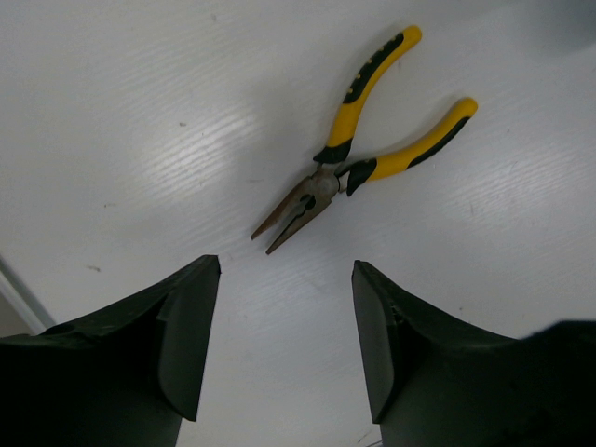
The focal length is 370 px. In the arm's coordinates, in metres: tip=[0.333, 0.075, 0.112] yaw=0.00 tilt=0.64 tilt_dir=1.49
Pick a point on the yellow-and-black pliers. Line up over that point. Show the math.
Yellow-and-black pliers: pixel (311, 196)
Where the gripper would land: (281, 218)
Offset right in the picture ~ 0.020 m
Offset up in the picture ~ 0.014 m
Picture right, in the arm's axes = (cos(yaw), sin(yaw)) = (cos(0.00), sin(0.00)) = (1.000, 0.000)
Picture up, in the arm's axes = (-sin(yaw), cos(yaw)) = (0.000, 1.000)
Move = offset right * picture right + offset up * picture up = 0.020 * (1.000, 0.000) + 0.014 * (0.000, 1.000) = (0.020, 0.014) m
New position = tip + move = (0.333, 0.075) + (0.020, 0.014) = (0.353, 0.089) m
Distance to move = sqrt(0.020**2 + 0.014**2) = 0.024 m
Lined up before the move (within 0.02 m)? 0.024 >= 0.02, so no
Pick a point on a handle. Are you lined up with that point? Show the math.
Handle: pixel (336, 151)
Where the gripper would land: (281, 218)
Offset right in the picture ~ 0.034 m
Offset up in the picture ~ 0.044 m
Picture right, in the arm's axes = (cos(yaw), sin(yaw)) = (cos(0.00), sin(0.00)) = (1.000, 0.000)
Picture up, in the arm's axes = (-sin(yaw), cos(yaw)) = (0.000, 1.000)
Move = offset right * picture right + offset up * picture up = 0.034 * (1.000, 0.000) + 0.044 * (0.000, 1.000) = (0.034, 0.044) m
New position = tip + move = (0.333, 0.075) + (0.034, 0.044) = (0.367, 0.119) m
Distance to move = sqrt(0.034**2 + 0.044**2) = 0.056 m
Lined up (within 0.02 m)? 0.056 >= 0.02, so no
